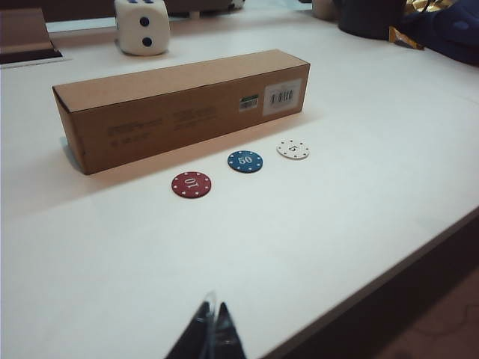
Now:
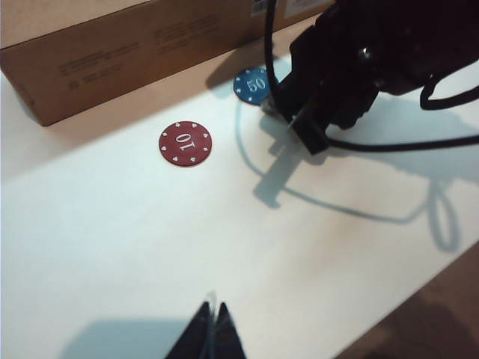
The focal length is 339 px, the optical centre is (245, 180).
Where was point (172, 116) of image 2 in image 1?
[182, 168]
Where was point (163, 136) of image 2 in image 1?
[175, 180]
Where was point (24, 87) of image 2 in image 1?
[82, 140]
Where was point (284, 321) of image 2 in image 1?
[270, 296]
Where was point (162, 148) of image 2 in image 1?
[173, 187]
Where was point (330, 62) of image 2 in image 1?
moved
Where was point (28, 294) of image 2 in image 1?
[63, 276]
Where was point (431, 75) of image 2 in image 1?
moved
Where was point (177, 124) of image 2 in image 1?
[186, 173]
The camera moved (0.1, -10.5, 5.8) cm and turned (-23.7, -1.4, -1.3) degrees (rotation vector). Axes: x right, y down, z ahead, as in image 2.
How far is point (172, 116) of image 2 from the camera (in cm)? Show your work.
Match in image 1: (182, 168)
Lens distortion: small
Corrected for the turn = (182, 168) rotated by (23.7, 1.4, 1.3) degrees = (186, 15)
Disparity in y = 15 - 116 = -101 px
Pixels from centre = 15 - 180 = -165 px
Depth = (focal length * move down - pixels from centre * move ahead) / disparity = (339 * (-10.5) - (-165) * 5.8) / (-101) = (-3559.5 - (-957)) / (-101) = -2602.5 / (-101) = 25.8 cm
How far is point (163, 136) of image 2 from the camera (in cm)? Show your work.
Match in image 1: (175, 180)
Lens distortion: small
Corrected for the turn = (175, 180) rotated by (23.7, 1.4, 1.3) degrees = (179, 30)
Disparity in y = 30 - 136 = -106 px
Pixels from centre = 30 - 180 = -150 px
Depth = (focal length * move down - pixels from centre * move ahead) / disparity = (339 * (-10.5) - (-150) * 5.8) / (-106) = (-3559.5 - (-870)) / (-106) = -2689.5 / (-106) = 25.4 cm
